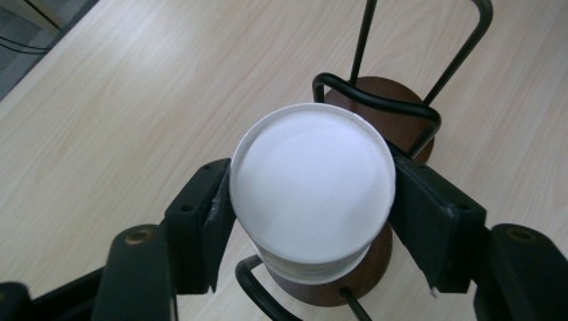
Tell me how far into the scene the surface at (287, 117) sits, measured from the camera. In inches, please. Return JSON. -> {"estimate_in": 4}
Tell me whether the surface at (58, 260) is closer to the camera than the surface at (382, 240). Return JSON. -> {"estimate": false}
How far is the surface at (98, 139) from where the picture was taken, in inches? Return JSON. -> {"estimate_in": 12}
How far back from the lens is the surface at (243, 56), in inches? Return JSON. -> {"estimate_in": 12}
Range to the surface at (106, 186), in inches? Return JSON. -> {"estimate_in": 11}
